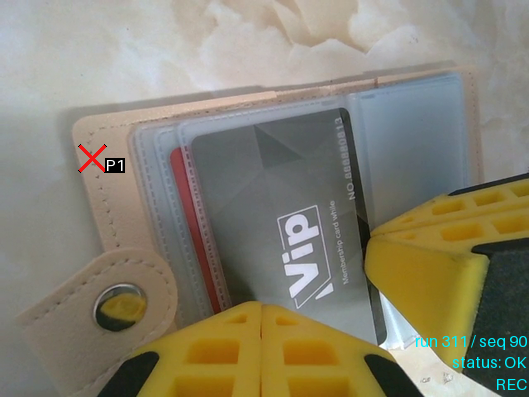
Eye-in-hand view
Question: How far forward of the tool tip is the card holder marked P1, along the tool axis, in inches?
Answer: 0.3 in

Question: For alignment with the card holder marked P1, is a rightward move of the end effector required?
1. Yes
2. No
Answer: 2

